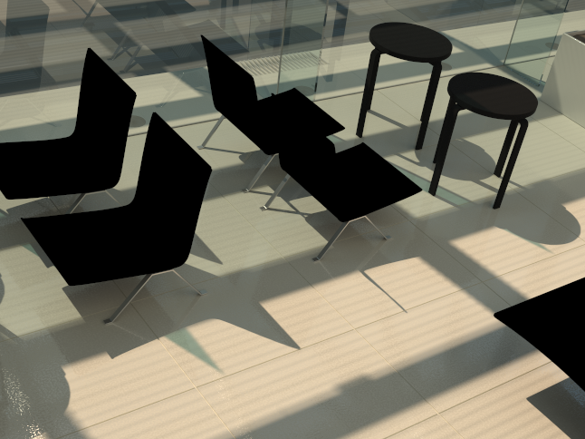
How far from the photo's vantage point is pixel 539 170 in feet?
23.0

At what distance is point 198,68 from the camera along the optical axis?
6669 mm

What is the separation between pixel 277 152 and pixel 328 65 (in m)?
1.61

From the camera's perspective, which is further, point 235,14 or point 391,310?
point 235,14

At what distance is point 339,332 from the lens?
16.1ft

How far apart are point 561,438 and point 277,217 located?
259 cm

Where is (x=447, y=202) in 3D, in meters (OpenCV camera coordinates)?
(1.22, -0.13, 6.38)

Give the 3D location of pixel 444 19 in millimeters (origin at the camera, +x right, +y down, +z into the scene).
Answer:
(1416, -1798, 7943)

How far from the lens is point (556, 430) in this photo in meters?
4.41

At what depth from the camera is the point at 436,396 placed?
453 centimetres

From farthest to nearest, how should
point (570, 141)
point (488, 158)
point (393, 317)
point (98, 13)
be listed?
point (570, 141)
point (488, 158)
point (98, 13)
point (393, 317)

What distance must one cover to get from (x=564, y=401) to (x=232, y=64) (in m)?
3.19

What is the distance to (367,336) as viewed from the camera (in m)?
4.91

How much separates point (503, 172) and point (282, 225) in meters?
2.17

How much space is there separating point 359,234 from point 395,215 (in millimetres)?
420

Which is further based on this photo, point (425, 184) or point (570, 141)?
point (570, 141)

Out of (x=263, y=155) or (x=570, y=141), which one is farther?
(x=570, y=141)

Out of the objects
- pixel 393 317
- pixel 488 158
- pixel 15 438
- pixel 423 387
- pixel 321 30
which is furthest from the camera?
pixel 488 158

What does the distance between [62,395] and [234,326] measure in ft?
3.71

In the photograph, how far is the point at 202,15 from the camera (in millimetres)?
6465

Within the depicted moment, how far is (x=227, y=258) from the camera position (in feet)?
17.8

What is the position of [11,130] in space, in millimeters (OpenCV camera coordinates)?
(-2004, -605, 6017)

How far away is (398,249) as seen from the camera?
5751 mm
